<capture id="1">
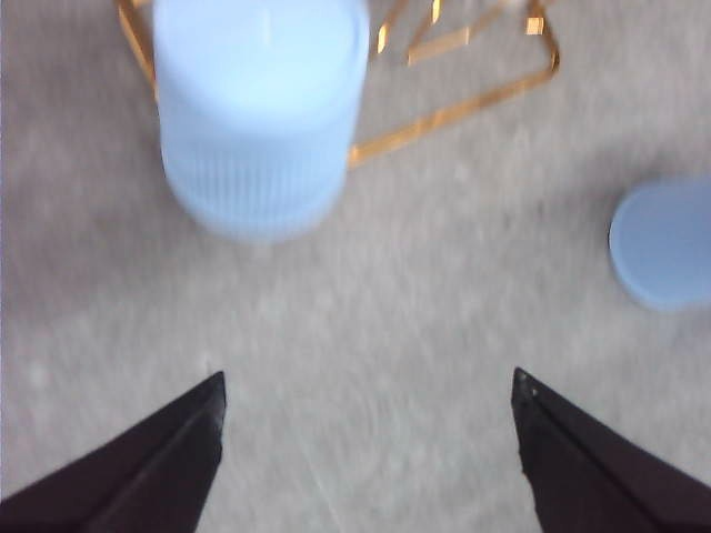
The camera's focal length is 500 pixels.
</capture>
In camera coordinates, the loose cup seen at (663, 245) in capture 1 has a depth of 29.4 centimeters.
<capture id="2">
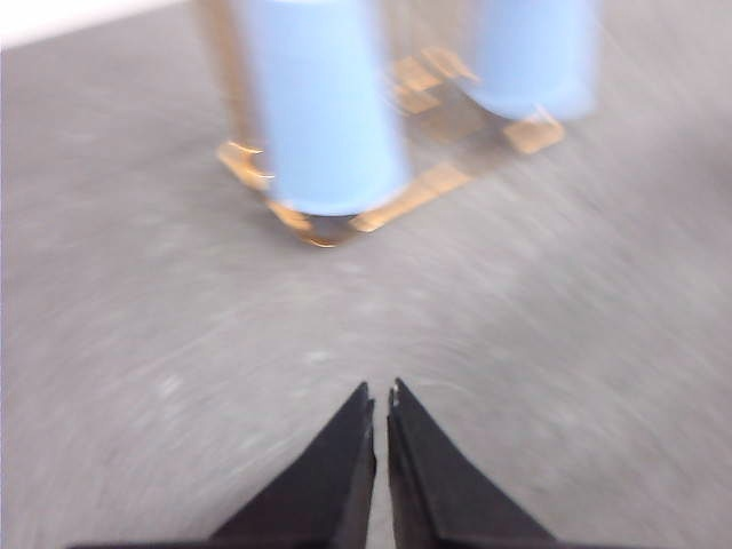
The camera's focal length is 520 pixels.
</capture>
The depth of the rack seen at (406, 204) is 37.0 centimeters.
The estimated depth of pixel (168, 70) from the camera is 51.3 centimeters.
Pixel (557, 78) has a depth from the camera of 36.6 centimeters.
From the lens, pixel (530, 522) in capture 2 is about 7.4 centimeters away.
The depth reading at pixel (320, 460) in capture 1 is 28.0 centimeters.
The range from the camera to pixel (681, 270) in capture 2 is 32.3 centimeters.
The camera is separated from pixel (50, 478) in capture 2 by 24.3 centimeters.
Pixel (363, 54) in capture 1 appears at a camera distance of 15.1 centimeters.
